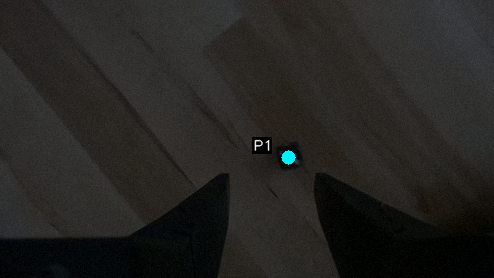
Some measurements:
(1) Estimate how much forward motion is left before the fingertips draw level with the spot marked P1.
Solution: 3.9 centimeters.
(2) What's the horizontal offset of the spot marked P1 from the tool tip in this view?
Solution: Right 1.1 centimeters.
